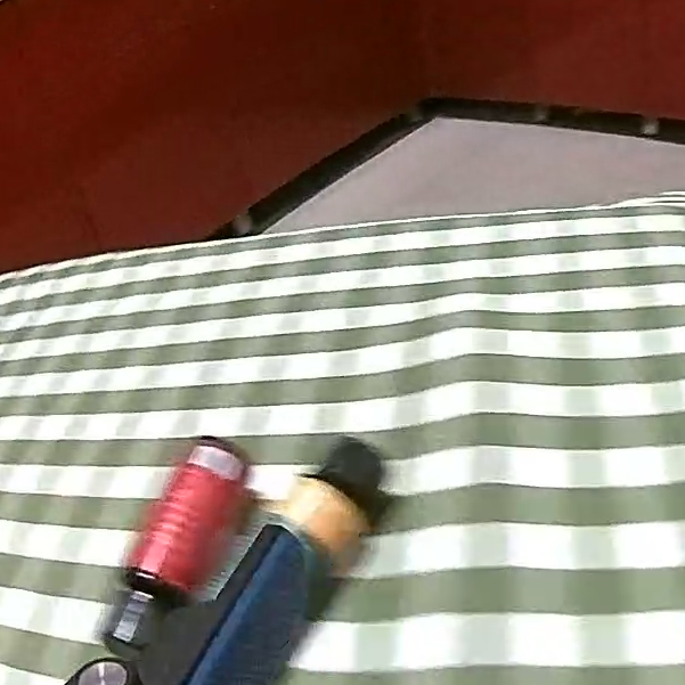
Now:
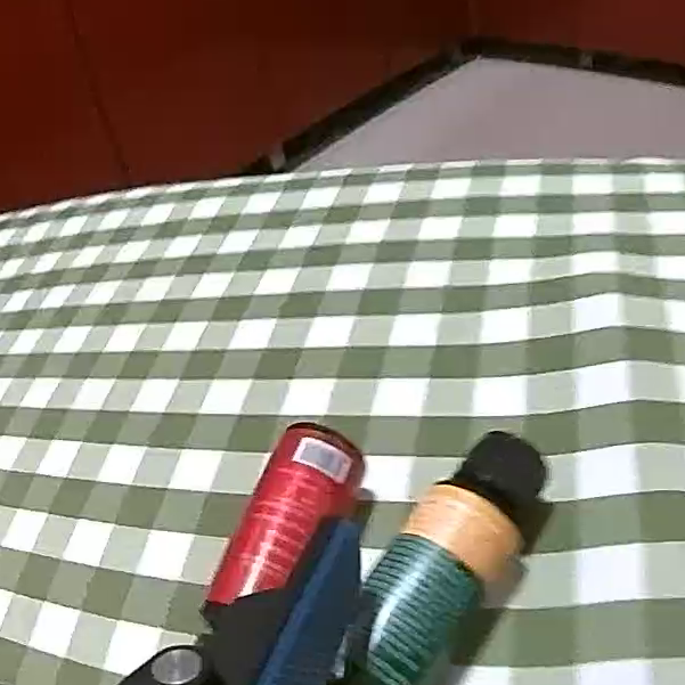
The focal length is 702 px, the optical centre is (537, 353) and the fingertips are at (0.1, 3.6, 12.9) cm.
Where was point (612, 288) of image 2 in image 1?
[472, 323]
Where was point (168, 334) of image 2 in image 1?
[115, 377]
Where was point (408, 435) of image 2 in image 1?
[293, 448]
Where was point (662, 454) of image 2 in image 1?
[494, 454]
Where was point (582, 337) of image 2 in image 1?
[441, 364]
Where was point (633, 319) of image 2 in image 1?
[485, 347]
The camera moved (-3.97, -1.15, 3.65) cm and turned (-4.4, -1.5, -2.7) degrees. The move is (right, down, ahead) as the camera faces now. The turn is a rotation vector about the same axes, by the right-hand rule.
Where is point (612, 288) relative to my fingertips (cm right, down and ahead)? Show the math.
Same point in image 1: (472, 323)
Lens distortion: small
With the camera's turn undone = (472, 323) rotated by (4.4, 1.5, 2.7) degrees = (493, 266)
Disparity in x = 493 - 612 = -119 px
Pixels from centre = 493 - 537 = -44 px
Depth = (focal length · move right - pixels from centre · move ahead) / disparity = (702 · (-3.97) - (-44) · 3.65) / (-119) = (-2786.94 - (-160.6)) / (-119) = -2626.34 / (-119) = 22.1 cm
Right of the camera = (x - centre x) · depth / focal length = (612 - 537) · 22.1 / 702 = 2.4 cm
Down from the camera = (y - centre y) · depth / focal length = (288 - 353) · 22.1 / 702 = -2.0 cm
Offset = (right, down, depth) - fingertips = (2.4, -2.0, 22.1) - (0.1, 3.6, 12.9) = (2.3, -5.6, 9.2) cm
Between the fingers? no
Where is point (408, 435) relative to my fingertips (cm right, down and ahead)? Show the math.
Same point in image 1: (293, 448)
Lens distortion: too large to triangulate
Depth ≈ 18.7 cm
Right of the camera = (x - centre x) · depth / focal length = (408 - 537) · 18.7 / 702 = -3.4 cm
Down from the camera = (y - centre y) · depth / focal length = (435 - 353) · 18.7 / 702 = 2.2 cm
Offset = (right, down, depth) - fingertips = (-3.4, 2.2, 18.7) - (0.1, 3.6, 12.9) = (-3.5, -1.4, 5.8) cm
Between the fingers? no
